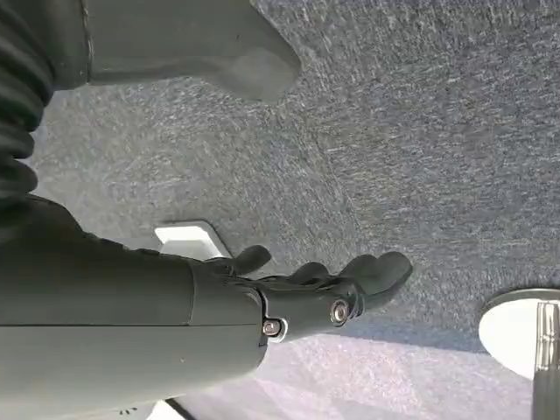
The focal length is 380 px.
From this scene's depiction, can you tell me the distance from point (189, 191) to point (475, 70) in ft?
2.66

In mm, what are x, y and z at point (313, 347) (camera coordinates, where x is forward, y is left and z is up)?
(1415, -128, -520)

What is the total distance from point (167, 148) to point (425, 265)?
73.4 centimetres

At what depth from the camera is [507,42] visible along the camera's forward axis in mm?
527

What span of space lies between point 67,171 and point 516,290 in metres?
1.44

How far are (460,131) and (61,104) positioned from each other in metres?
1.09

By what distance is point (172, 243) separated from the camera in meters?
1.31

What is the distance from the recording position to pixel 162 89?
35.95 inches

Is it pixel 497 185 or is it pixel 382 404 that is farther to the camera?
pixel 382 404

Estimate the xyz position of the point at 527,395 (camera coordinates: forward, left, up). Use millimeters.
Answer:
(1041, -719, -543)

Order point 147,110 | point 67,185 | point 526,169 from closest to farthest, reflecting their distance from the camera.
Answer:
point 526,169, point 147,110, point 67,185

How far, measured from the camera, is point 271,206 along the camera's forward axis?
1004mm

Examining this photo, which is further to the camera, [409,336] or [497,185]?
[409,336]

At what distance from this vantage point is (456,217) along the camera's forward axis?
760mm

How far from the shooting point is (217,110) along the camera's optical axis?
87.6 cm

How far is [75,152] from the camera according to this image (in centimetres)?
127.7

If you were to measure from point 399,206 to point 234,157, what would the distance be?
415mm

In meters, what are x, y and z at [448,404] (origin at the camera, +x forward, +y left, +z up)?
(1.265, -0.586, -0.678)

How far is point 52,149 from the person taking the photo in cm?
133.6

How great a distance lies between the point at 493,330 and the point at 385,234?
34.9 centimetres

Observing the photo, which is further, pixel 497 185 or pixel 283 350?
pixel 283 350

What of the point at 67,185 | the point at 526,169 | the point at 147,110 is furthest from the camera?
the point at 67,185

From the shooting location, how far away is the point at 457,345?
1028mm
